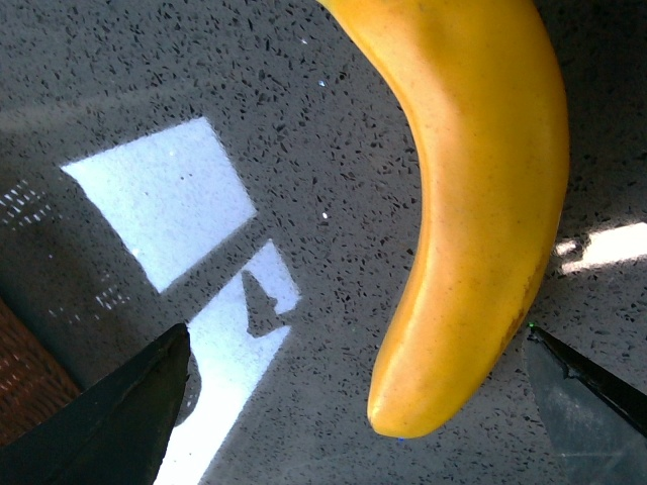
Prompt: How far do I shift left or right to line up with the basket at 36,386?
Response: 20 cm to the left

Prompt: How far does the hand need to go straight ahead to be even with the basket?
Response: around 10 cm

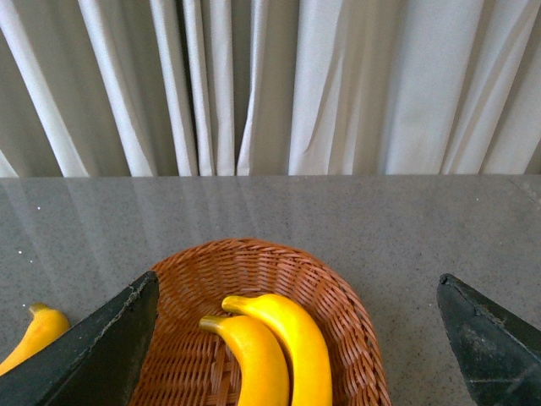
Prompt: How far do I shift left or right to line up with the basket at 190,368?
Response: 8 cm to the left

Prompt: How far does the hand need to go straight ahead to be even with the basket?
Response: around 12 cm

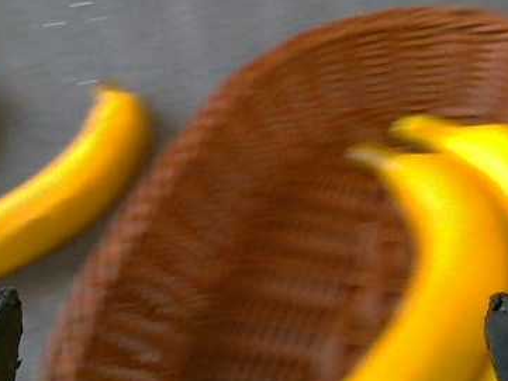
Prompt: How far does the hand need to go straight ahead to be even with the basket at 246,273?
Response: around 13 cm

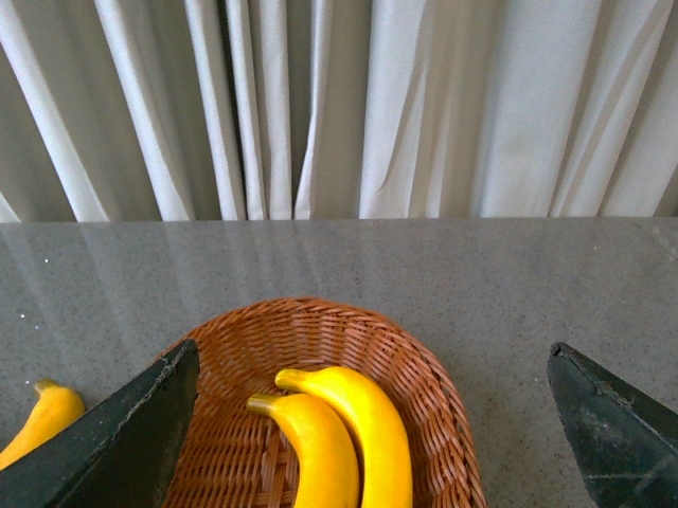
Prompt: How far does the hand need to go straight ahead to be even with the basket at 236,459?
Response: around 12 cm

